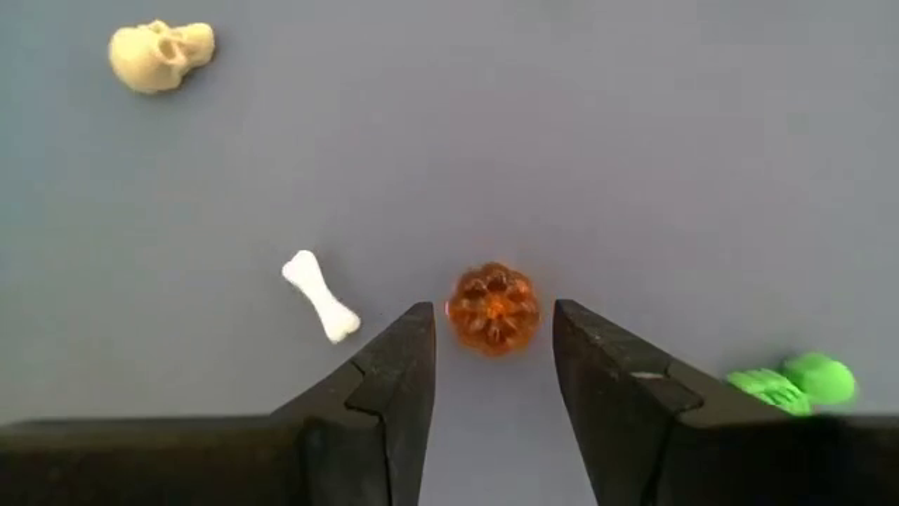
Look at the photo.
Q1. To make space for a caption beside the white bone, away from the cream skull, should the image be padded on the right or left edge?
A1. right

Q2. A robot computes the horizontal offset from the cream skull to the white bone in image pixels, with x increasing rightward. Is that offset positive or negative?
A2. positive

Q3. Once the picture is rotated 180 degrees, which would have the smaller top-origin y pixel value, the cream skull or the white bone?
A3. the white bone

